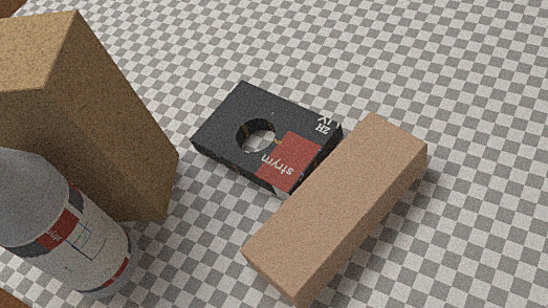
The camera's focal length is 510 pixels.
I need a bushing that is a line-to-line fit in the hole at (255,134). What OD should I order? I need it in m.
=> 0.04
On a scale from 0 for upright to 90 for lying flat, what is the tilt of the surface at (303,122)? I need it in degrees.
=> 90
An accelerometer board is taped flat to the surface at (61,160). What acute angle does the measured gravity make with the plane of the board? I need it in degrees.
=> 0
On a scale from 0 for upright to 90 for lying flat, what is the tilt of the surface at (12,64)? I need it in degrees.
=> 90
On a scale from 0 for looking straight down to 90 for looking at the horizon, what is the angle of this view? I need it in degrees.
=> 36
